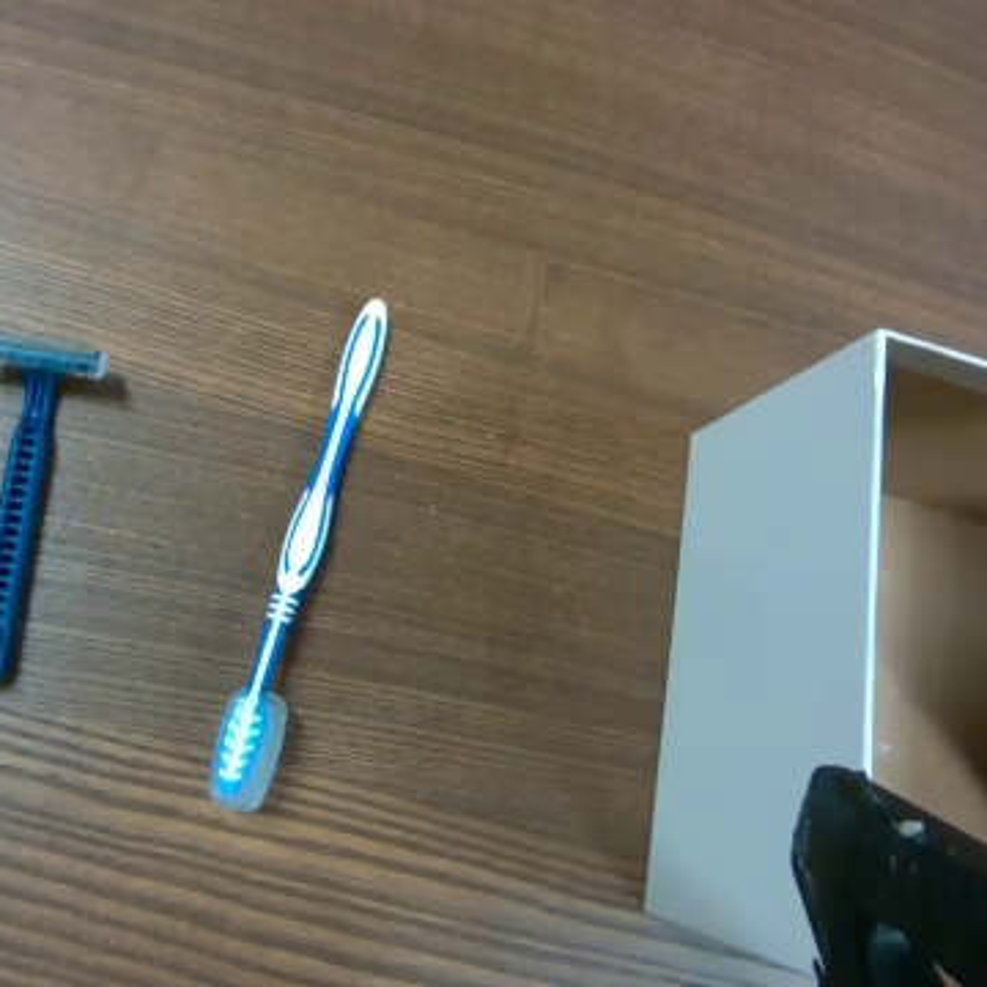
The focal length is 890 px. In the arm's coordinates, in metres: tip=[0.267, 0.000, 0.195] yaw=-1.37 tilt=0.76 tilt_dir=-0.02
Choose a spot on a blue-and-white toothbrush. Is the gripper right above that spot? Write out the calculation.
Blue-and-white toothbrush: pixel (253, 725)
Going straight down, the gripper lands at: (240, 769)
Offset right in the image ≈ 0.003 m
Offset up in the image ≈ 0.013 m
Image right, in the arm's axes = (cos(yaw), sin(yaw)) = (cos(-1.37), sin(-1.37)) = (0.199, -0.980)
Image up, in the arm's axes = (-sin(yaw), cos(yaw)) = (0.980, 0.199)
Move = offset right × image right + offset up × image up = 0.003 × (0.199, -0.980) + 0.013 × (0.980, 0.199) = (0.013, 0.000) m
Goal = tip + move = (0.267, 0.000) + (0.013, 0.000) = (0.280, 0.000) m
Distance to move = √(0.013² + 0.000²) = 0.013 m
Lined up (within 0.02 m)? 0.013 < 0.02, so yes
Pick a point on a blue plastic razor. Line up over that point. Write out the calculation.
Blue plastic razor: pixel (39, 360)
Going straight down, the gripper lands at: (240, 769)
Offset right in the image ≈ -0.074 m
Offset up in the image ≈ 0.129 m
Image right, in the arm's axes = (cos(yaw), sin(yaw)) = (cos(-1.37), sin(-1.37)) = (0.199, -0.980)
Image up, in the arm's axes = (-sin(yaw), cos(yaw)) = (0.980, 0.199)
Move = offset right × image right + offset up × image up = -0.074 × (0.199, -0.980) + 0.129 × (0.980, 0.199) = (0.112, 0.098) m
Goal = tip + move = (0.267, 0.000) + (0.112, 0.098) = (0.379, 0.098) m
Distance to move = √(0.112² + 0.098²) = 0.149 m
Lined up to begin with (within 0.02 m)? 0.149 ≥ 0.02, so no
